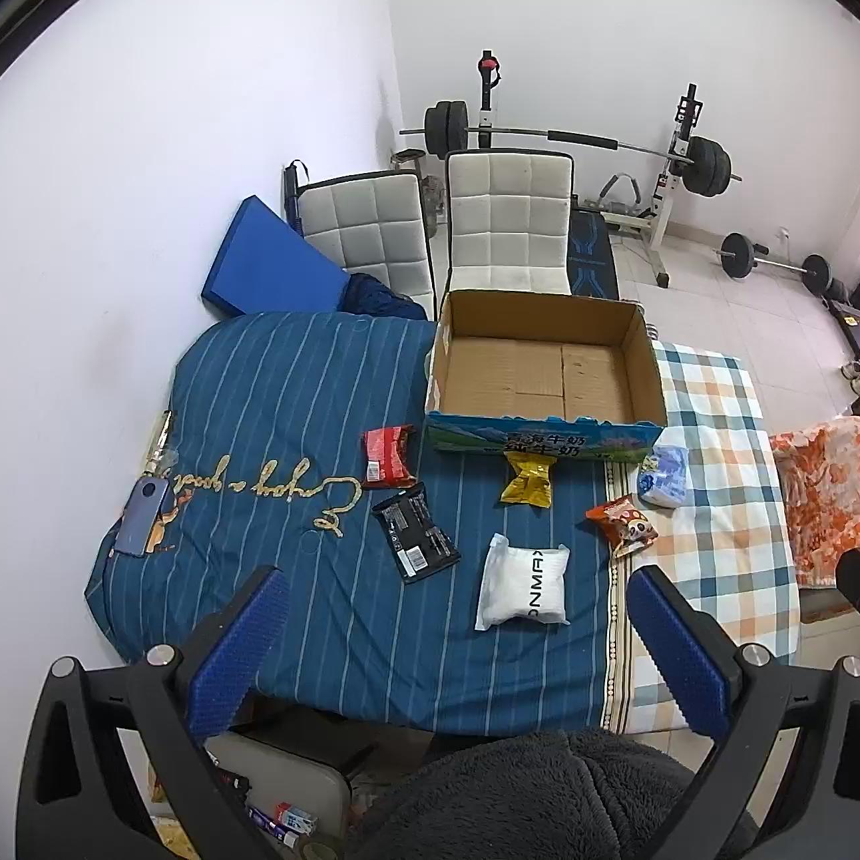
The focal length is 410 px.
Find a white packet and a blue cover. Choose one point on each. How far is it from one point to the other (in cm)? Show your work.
White packet: at (524, 588), depth ~ 47.8 cm
Blue cover: at (295, 421), depth ~ 66.0 cm
Gap in the image plane ~ 42.1 cm
Depth gap = 66.0 - 47.8 = 18.2 cm
Straight-line distance = sqrt(gap in the image plane**2 + depth gap**2) = sqrt(42.1**2 + 18.2**2) = 45.9 cm
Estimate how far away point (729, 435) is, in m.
0.615
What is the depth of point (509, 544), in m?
0.559
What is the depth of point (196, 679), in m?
0.063
